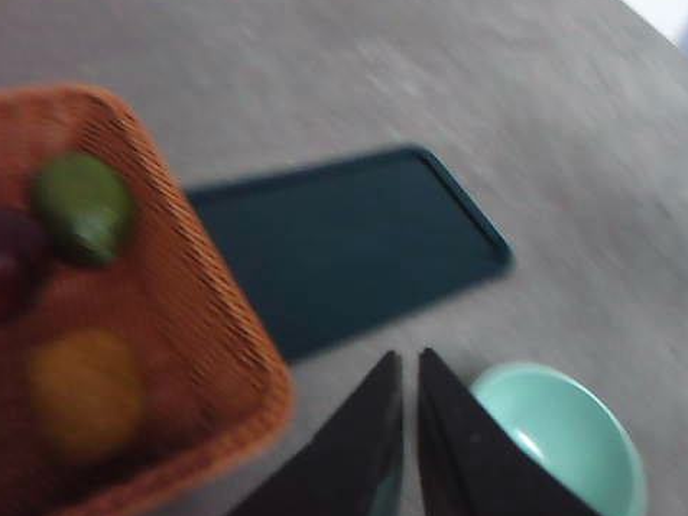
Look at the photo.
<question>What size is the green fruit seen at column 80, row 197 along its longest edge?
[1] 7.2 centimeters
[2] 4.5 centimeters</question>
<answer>[1] 7.2 centimeters</answer>
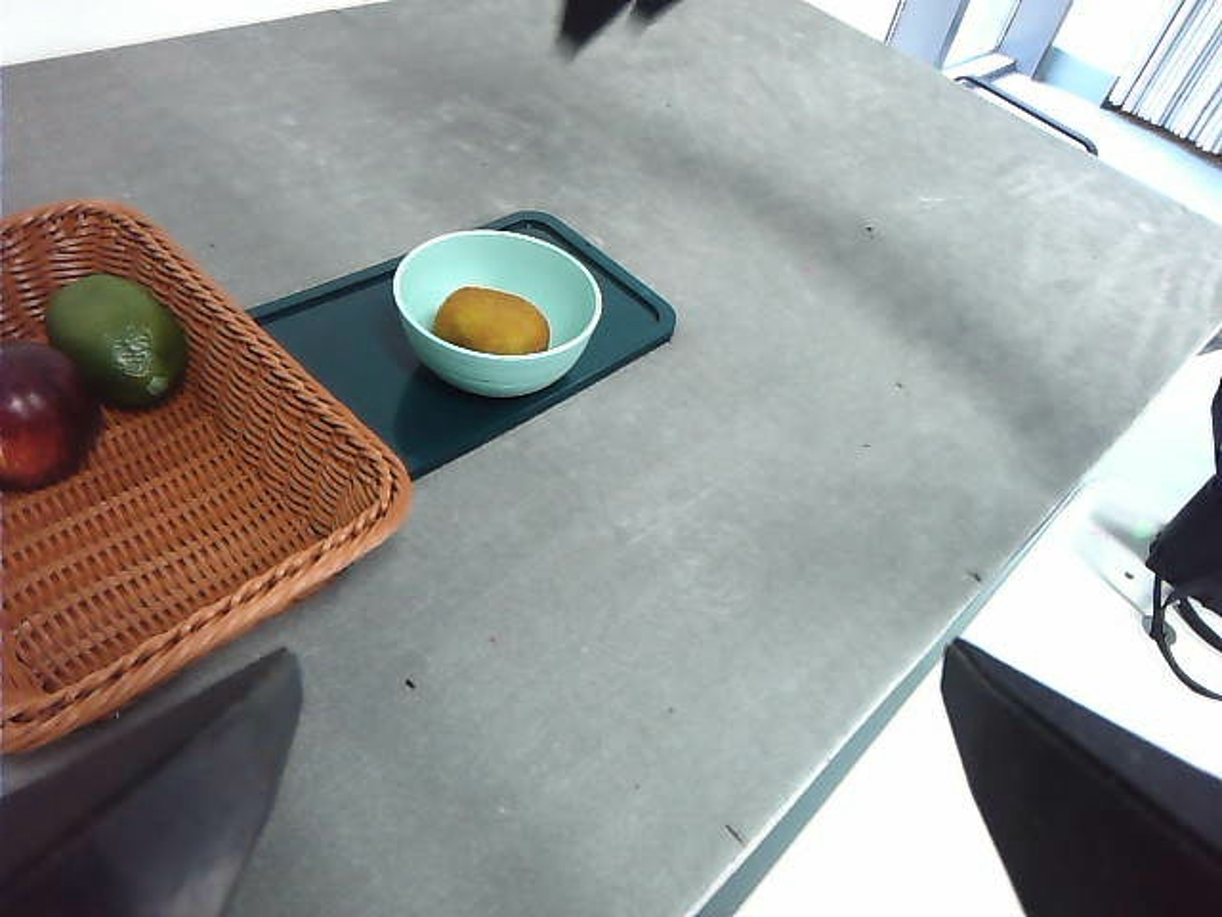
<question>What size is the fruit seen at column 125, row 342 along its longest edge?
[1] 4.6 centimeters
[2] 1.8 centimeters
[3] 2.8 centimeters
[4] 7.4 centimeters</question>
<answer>[4] 7.4 centimeters</answer>
